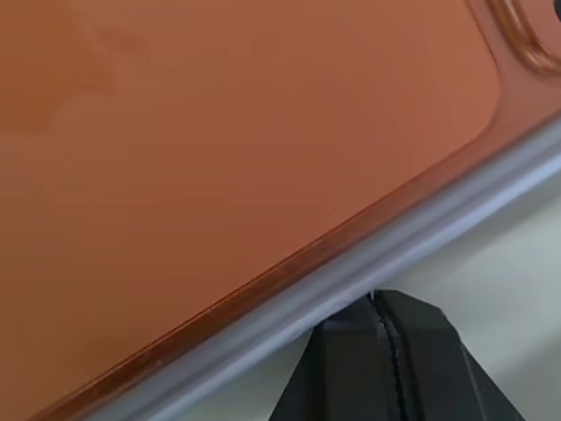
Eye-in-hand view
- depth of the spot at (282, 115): 3.2 inches.
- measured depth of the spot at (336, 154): 3.2 inches.
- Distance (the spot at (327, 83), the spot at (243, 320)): 1.3 inches.
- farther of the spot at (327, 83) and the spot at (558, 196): The spot at (558, 196).
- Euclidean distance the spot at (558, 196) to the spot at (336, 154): 1.9 inches.
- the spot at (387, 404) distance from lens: 2.6 inches.
